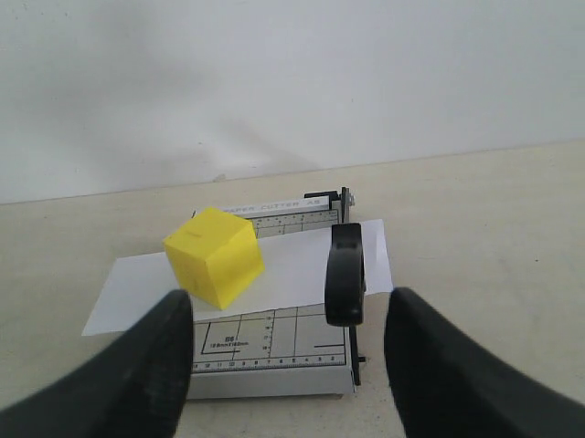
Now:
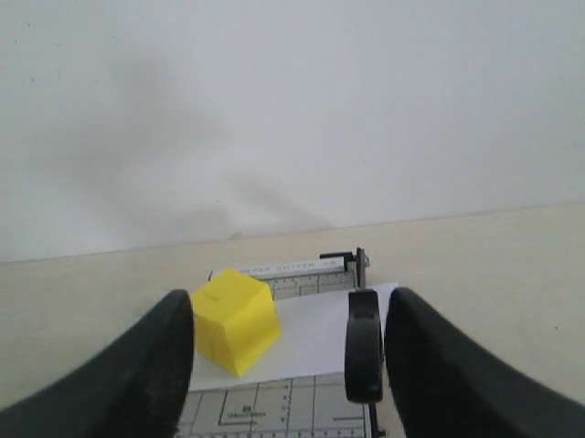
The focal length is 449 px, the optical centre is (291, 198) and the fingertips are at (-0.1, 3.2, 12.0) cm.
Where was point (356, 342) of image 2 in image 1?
[337, 270]
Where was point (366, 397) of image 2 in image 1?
[347, 320]
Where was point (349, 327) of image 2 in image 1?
[330, 257]
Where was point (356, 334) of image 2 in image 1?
[338, 263]
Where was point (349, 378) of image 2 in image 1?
[329, 303]
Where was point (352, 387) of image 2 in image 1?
[332, 311]
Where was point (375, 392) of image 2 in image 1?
[355, 316]
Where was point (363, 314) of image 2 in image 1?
[345, 244]
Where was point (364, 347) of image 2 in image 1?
[345, 274]
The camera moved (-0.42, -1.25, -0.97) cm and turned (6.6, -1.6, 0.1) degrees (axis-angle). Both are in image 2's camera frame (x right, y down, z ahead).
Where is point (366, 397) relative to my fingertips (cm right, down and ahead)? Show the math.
In image 1: (347, 320)
Lens distortion: small
Corrected for the turn = (347, 320) rotated by (-6.6, 1.6, -0.1) degrees = (363, 378)
Disparity in y = 378 − 397 = -19 px
Pixels from centre = 378 − 198 = 180 px
Depth = (focal length × move down − pixels from centre × move ahead) / disparity = (449 × (-1.25) − 180 × (-0.97)) / (-19) = (-561.25 − (-174.6)) / (-19) = -386.65 / (-19) = 20.3 cm
Right of the camera = (x − centre x) × depth / focal length = (366 − 291) × 20.3 / 449 = 3.4 cm
Down from the camera = (y − centre y) × depth / focal length = (397 − 198) × 20.3 / 449 = 9.0 cm
Offset = (right, down, depth) − fingertips = (3.4, 9.0, 20.3) − (-0.1, 3.2, 12.0) = (3.5, 5.8, 8.3) cm
Between the fingers? no
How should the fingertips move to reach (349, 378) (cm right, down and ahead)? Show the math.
In image 1: (329, 303)
Lens distortion: small
Corrected for the turn = (329, 303) rotated by (-6.6, 1.6, -0.1) degrees = (343, 360)
Disparity in y = 360 − 378 = -18 px
Pixels from centre = 360 − 198 = 162 px
Depth = (focal length × move down − pixels from centre × move ahead) / disparity = (449 × (-1.25) − 162 × (-0.97)) / (-18) = (-561.25 − (-157.14)) / (-18) = -404.11 / (-18) = 22.5 cm
Right of the camera = (x − centre x) × depth / focal length = (349 − 291) × 22.5 / 449 = 2.9 cm
Down from the camera = (y − centre y) × depth / focal length = (378 − 198) × 22.5 / 449 = 9.0 cm
Offset = (right, down, depth) − fingertips = (2.9, 9.0, 22.5) − (-0.1, 3.2, 12.0) = (3.0, 5.8, 10.5) cm
Between the fingers? no
